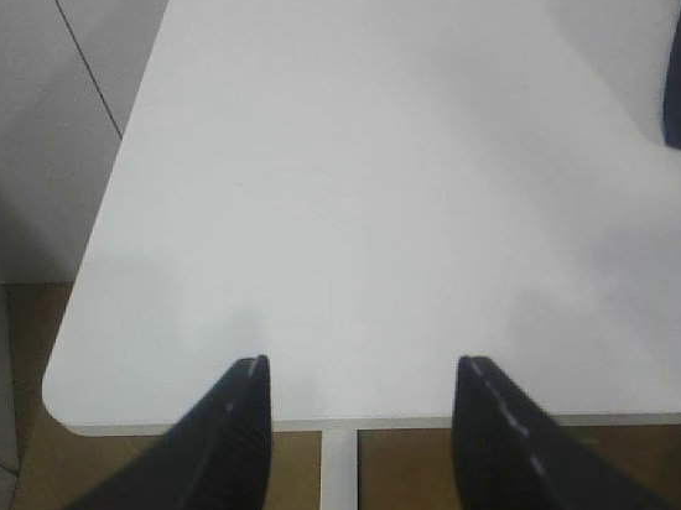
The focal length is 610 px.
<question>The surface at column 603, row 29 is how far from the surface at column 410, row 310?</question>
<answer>32.4 cm</answer>
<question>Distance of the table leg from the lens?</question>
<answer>99.3 cm</answer>
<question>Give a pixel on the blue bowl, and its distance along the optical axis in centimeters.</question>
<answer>Not in view</answer>
